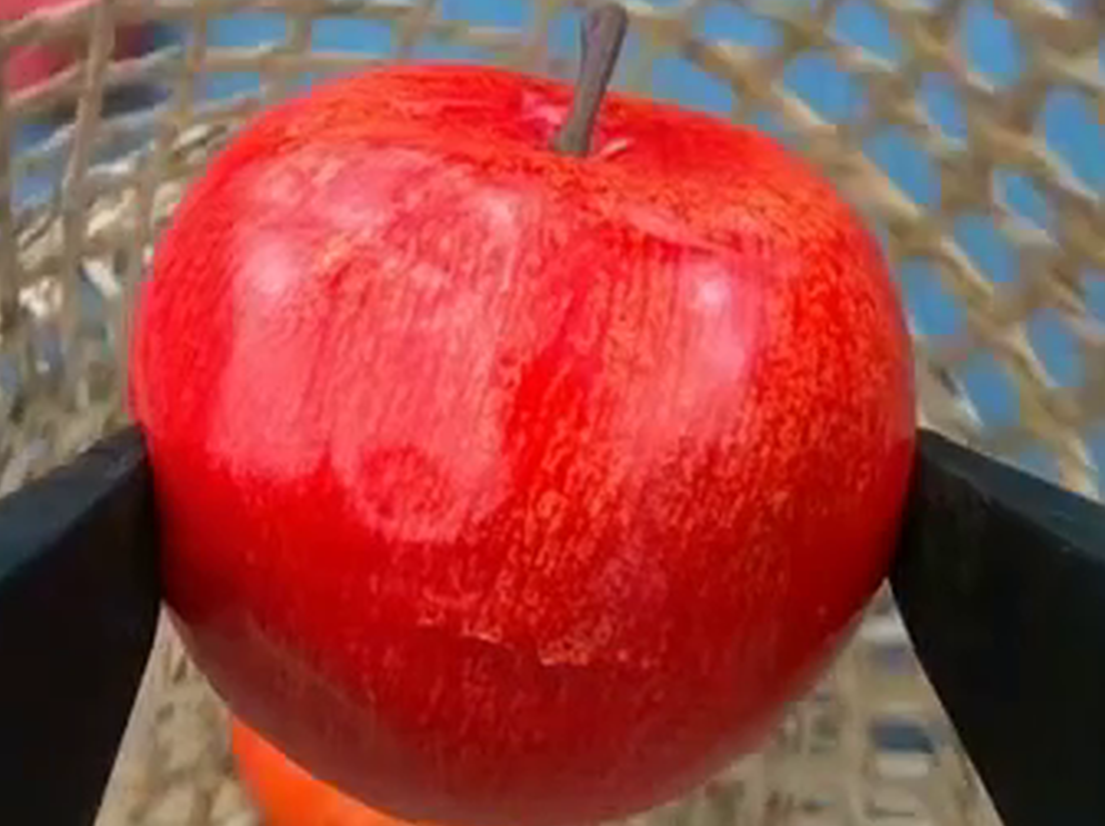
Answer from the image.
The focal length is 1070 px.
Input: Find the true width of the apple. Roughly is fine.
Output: 3 inches.
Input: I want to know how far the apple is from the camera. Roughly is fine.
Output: 3 inches.
